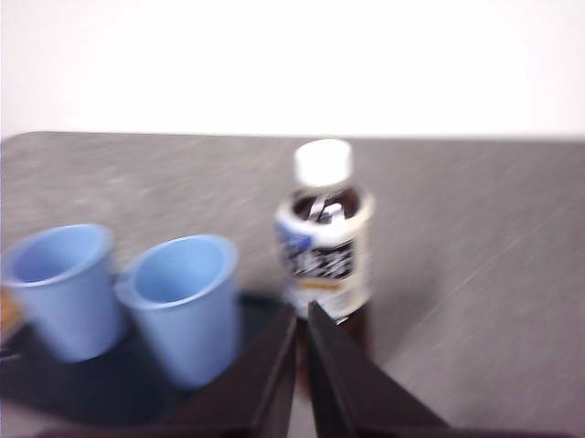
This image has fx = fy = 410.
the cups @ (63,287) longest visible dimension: 13 centimeters
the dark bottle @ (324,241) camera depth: 24 centimeters
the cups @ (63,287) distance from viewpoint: 33 centimeters
